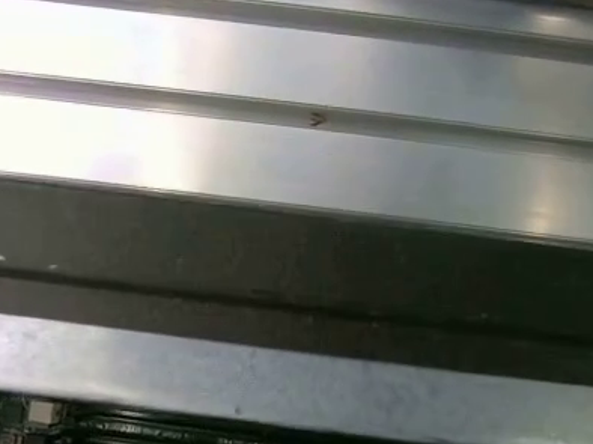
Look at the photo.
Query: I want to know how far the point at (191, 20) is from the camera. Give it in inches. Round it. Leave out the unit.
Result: 10
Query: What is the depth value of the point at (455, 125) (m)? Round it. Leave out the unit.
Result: 0.24
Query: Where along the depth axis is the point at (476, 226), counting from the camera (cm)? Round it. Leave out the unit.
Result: 23
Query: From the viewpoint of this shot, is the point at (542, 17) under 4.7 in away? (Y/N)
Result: N
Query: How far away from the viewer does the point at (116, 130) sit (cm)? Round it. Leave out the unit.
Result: 24
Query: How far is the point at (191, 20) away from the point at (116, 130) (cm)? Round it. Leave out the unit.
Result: 5
